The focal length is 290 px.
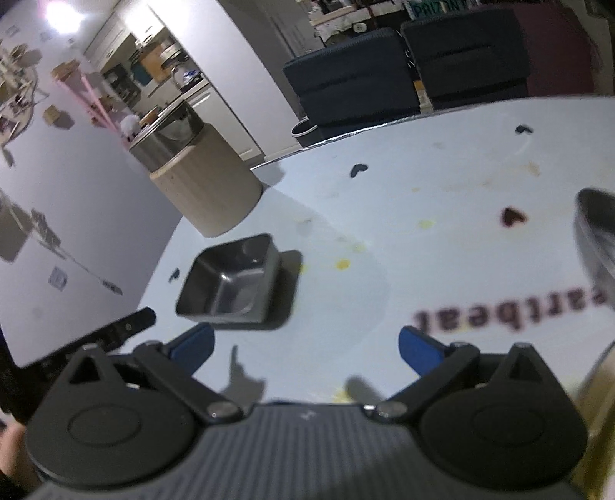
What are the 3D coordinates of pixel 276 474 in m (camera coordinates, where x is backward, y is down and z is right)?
(-0.040, 0.037, -0.006)

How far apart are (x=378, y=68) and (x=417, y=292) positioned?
2.241 feet

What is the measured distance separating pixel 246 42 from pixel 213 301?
1.821 meters

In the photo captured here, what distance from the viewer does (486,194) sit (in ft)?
0.917

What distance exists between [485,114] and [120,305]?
1.073m

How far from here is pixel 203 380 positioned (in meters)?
0.327

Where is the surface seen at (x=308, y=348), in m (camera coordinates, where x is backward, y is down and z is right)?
(-0.286, 0.087, -0.001)

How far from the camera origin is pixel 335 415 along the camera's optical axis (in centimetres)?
5.5

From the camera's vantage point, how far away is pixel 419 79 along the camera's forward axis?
66.8 cm

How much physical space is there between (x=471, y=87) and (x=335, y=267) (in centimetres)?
76.2

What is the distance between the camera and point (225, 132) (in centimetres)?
205.0

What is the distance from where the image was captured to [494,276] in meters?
0.229

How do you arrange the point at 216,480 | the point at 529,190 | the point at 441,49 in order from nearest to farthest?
the point at 216,480
the point at 529,190
the point at 441,49

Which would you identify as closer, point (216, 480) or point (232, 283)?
point (216, 480)

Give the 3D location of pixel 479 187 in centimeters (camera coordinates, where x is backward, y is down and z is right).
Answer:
(-29.0, -9.3, 20.4)

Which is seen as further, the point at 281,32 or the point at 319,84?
the point at 281,32

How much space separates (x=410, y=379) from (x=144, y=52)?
117.01 inches

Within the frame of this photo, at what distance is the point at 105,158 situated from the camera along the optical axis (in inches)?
29.13

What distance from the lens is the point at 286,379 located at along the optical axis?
0.910 feet

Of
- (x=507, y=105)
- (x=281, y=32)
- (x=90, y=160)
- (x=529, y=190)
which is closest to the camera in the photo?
(x=529, y=190)

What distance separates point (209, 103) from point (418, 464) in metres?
2.329

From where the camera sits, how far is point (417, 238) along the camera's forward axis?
298 mm

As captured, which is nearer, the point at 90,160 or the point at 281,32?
the point at 90,160
